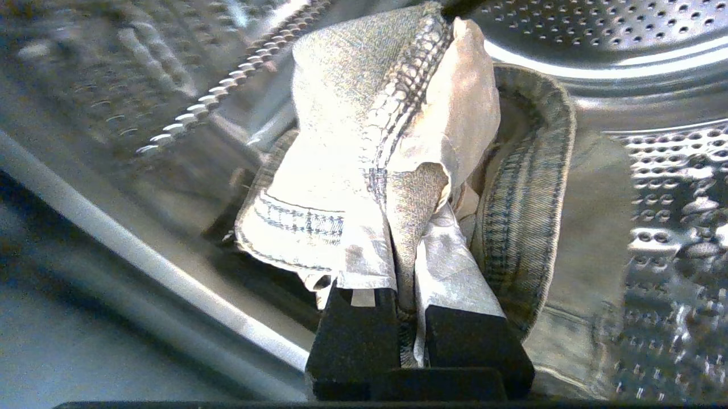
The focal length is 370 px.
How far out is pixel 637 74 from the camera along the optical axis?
15.58 inches

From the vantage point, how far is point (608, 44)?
403mm

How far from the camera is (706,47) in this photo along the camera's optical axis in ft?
1.20

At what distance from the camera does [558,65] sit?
430 millimetres

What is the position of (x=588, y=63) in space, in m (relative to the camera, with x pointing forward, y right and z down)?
(0.418, 0.259, -0.163)

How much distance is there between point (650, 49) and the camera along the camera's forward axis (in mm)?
389

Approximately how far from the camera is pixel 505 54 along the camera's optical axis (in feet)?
1.47

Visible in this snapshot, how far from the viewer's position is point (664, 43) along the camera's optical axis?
38.2 centimetres

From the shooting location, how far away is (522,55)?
44.3 cm

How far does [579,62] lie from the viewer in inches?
16.60
